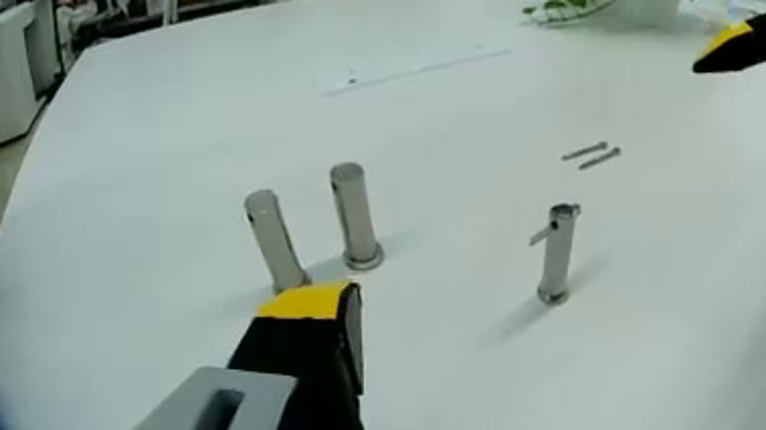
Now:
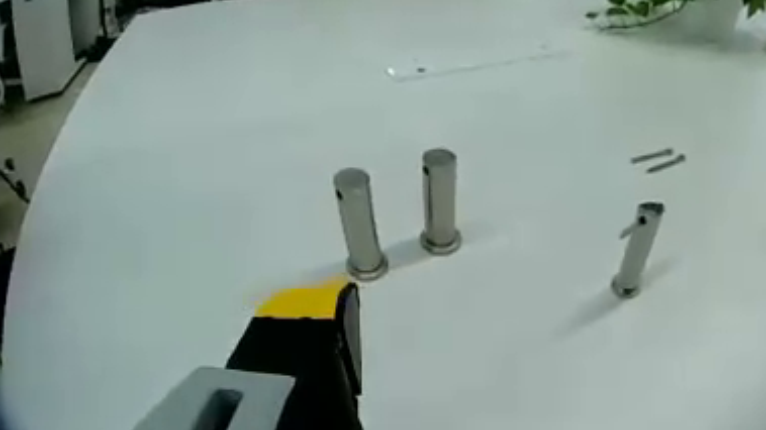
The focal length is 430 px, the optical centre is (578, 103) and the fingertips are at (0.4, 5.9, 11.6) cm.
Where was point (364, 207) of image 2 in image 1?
[276, 229]
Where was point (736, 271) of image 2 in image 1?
[673, 268]
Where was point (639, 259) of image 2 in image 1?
[561, 263]
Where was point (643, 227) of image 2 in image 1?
[557, 231]
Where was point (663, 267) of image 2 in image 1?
[593, 268]
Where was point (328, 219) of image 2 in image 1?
[248, 242]
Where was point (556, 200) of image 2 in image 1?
[480, 206]
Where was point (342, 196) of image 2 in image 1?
[254, 219]
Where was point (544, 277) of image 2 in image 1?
[466, 288]
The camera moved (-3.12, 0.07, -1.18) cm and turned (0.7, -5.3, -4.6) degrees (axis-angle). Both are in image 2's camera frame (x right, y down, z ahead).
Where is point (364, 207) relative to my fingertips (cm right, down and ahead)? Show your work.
Same point in image 1: (276, 229)
Lens distortion: too large to triangulate
Estimated depth ≈ 19.7 cm
Right of the camera ≈ -11.0 cm
Down from the camera ≈ 5.4 cm
Offset = (right, down, depth) - fingertips = (-11.0, 5.4, 19.7) - (0.4, 5.9, 11.6) = (-11.4, -0.5, 8.1) cm
Is that point where the fingertips would close? no
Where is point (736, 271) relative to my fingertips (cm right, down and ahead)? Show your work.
Same point in image 1: (673, 268)
Lens distortion: too large to triangulate
Estimated depth ≈ 26.7 cm
Right of the camera ≈ 10.9 cm
Down from the camera ≈ 11.6 cm
Offset = (right, down, depth) - fingertips = (10.9, 11.6, 26.7) - (0.4, 5.9, 11.6) = (10.5, 5.7, 15.1) cm
Is that point where the fingertips would close? no
